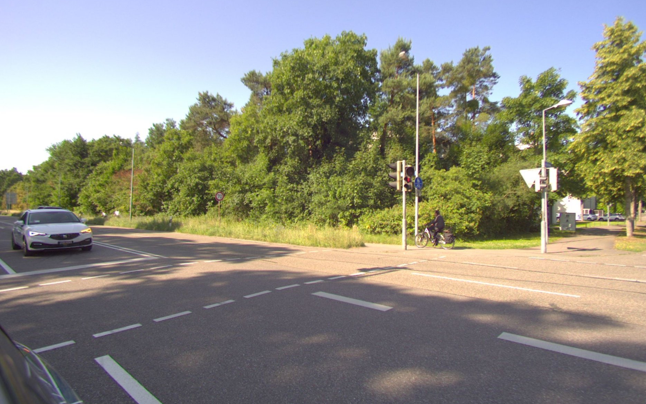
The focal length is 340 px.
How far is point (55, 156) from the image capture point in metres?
71.8

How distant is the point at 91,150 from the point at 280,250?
227 feet

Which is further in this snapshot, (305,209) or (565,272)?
(305,209)

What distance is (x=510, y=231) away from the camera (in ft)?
78.4

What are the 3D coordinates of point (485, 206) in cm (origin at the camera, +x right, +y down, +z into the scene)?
(909, 23, 1931)

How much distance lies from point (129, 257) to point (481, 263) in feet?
34.6

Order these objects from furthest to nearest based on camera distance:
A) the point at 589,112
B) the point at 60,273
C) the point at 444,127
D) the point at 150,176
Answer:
the point at 150,176
the point at 444,127
the point at 589,112
the point at 60,273

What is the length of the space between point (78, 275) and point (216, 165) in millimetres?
28235

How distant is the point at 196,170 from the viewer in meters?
34.5

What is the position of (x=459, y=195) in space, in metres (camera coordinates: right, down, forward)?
(7.65, -0.35, 19.36)

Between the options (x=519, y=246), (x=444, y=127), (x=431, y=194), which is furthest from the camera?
(x=444, y=127)

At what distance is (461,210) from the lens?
61.8 feet

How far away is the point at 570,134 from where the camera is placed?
23.6m

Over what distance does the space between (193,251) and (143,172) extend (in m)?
37.0

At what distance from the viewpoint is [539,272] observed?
8.56 m

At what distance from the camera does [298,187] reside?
2588 cm

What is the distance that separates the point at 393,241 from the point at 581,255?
7.52 m

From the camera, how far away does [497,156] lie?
1070 inches

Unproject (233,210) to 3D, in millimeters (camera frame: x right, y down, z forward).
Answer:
(-7801, 760, 29905)

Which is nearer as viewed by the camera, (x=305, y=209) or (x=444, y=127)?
(x=305, y=209)

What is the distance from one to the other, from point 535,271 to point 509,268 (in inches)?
23.3

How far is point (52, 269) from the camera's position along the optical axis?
840cm

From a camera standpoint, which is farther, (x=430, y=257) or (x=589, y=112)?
(x=589, y=112)
